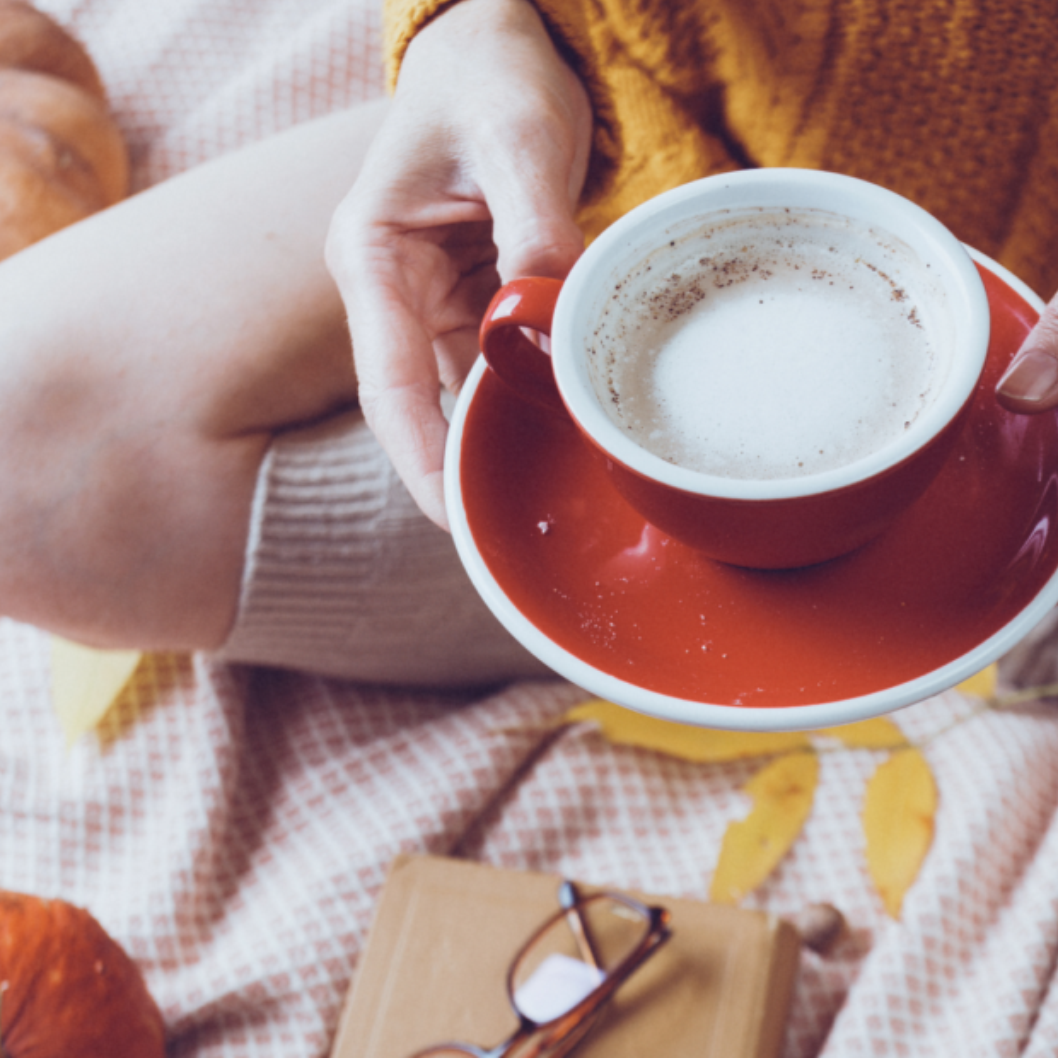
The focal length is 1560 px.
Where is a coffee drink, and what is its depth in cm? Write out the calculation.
Pixel: (770, 343)
Endpoints: (587, 360), (949, 321)
Apparent size = √((949 − 587)² + (360 − 321)²) = 364 px
True size ≈ 8.0 cm
Distance from the camera = focal length × true size ÷ apparent size = 1560 × 8.0 ÷ 364 = 34.3 cm
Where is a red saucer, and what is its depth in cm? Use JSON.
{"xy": [775, 615], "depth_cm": 34.9}
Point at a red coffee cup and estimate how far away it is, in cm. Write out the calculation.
Pixel: (756, 360)
Endpoints: (485, 355), (983, 360)
Apparent size = √((983 − 485)² + (360 − 355)²) = 498 px
True size ≈ 10.8 cm
Distance from the camera = focal length × true size ÷ apparent size = 1560 × 10.8 ÷ 498 = 33.8 cm
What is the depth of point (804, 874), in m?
0.524
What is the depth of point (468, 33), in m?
0.404
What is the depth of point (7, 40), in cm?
65.8
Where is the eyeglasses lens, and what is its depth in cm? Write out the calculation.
Pixel: (574, 956)
Endpoints: (516, 1007), (632, 906)
Apparent size = √((632 − 516)² + (1007 − 906)²) = 154 px
True size ≈ 4.6 cm
Distance from the camera = focal length × true size ÷ apparent size = 1560 × 4.6 ÷ 154 = 46.6 cm
